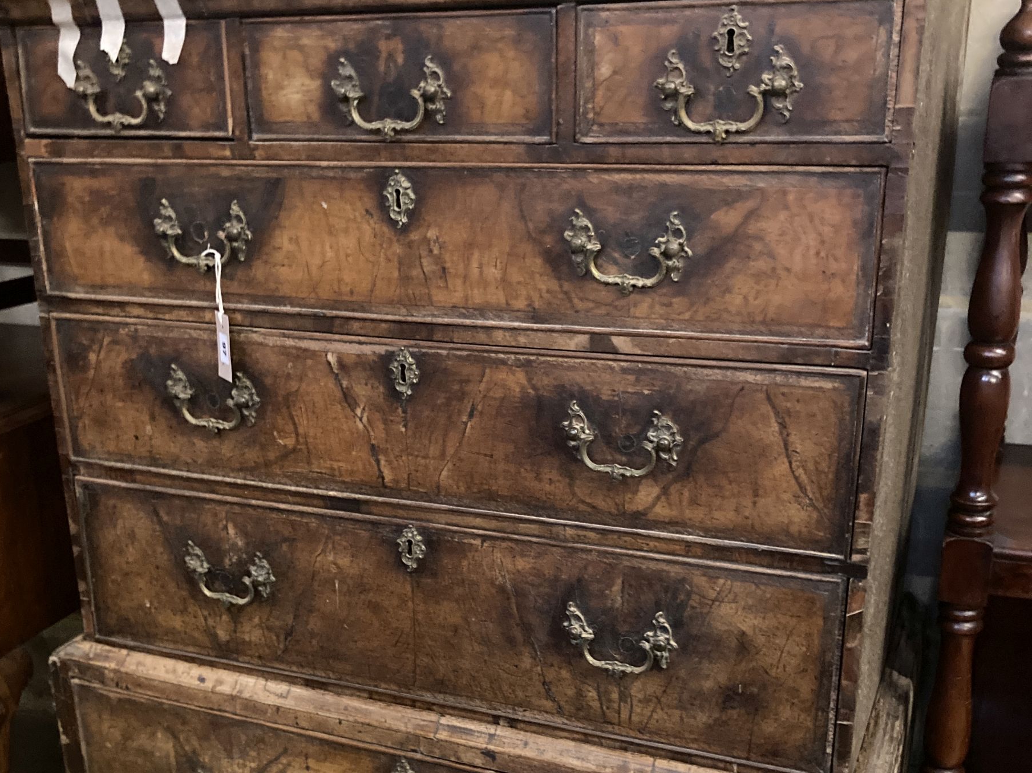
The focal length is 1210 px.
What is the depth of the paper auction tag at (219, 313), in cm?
140.4
